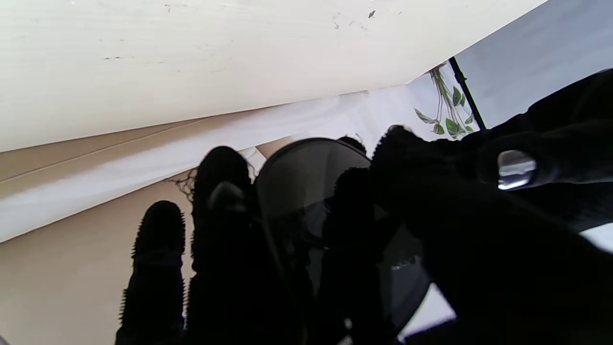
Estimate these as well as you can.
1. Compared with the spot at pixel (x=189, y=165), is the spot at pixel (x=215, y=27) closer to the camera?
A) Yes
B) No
A
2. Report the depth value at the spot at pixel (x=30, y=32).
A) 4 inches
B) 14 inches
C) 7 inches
C
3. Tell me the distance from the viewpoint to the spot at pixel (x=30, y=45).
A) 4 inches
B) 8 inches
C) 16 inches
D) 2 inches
B
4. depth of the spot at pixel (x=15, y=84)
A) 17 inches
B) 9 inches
B
